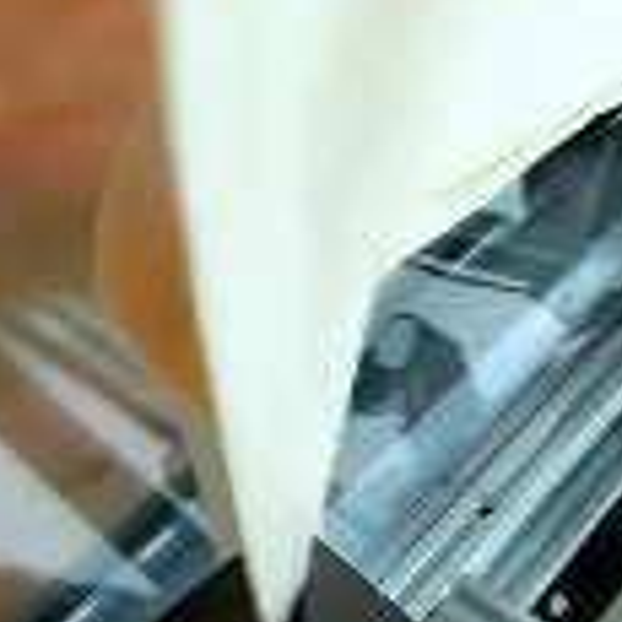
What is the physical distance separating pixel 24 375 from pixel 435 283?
0.162 meters

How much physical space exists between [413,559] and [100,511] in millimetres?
191

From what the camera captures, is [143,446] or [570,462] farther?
[570,462]

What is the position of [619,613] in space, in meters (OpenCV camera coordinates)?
(0.200, 0.196, 0.837)

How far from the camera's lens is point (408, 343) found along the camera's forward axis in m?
0.375

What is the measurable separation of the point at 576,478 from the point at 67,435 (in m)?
0.415

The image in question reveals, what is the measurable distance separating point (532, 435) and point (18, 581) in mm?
266

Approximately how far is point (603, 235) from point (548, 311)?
3.2 cm

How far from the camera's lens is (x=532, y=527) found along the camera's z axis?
23.80 inches

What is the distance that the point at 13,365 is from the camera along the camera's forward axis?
0.778ft

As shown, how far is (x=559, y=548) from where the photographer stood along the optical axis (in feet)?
2.044

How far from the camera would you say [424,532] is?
1.518 ft

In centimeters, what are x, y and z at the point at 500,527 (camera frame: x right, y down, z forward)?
(7.0, 8.0, 47.8)

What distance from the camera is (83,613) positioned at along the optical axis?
0.985ft

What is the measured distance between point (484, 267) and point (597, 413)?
0.482 ft

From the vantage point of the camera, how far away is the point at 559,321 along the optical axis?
46.0cm

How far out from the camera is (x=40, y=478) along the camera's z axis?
0.263 metres

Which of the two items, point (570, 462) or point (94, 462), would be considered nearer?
point (94, 462)

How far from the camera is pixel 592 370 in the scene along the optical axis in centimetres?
52.3

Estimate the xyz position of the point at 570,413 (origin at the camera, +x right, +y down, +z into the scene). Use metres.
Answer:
(0.102, 0.040, 0.511)
